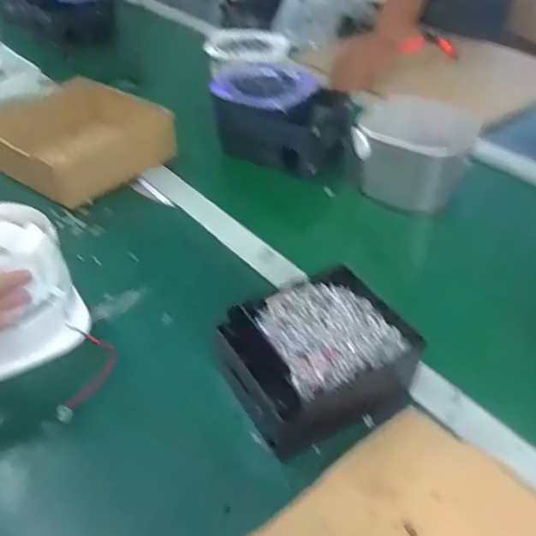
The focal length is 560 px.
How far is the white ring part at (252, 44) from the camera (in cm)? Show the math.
Edge pixels: (203, 44), (290, 44)
True size ~ 15.7 cm
Apparent size = 290 - 203 = 87 px
Depth = focal length * true size / apparent size = 560 * 15.7 / 87 = 101.1 cm
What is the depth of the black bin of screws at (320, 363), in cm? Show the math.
Edge pixels: (240, 404), (419, 334)
True size ~ 17.0 cm
Apparent size = sqrt((419 - 240)**2 + (404 - 334)**2) = 192 px
Depth = focal length * true size / apparent size = 560 * 17.0 / 192 = 49.6 cm
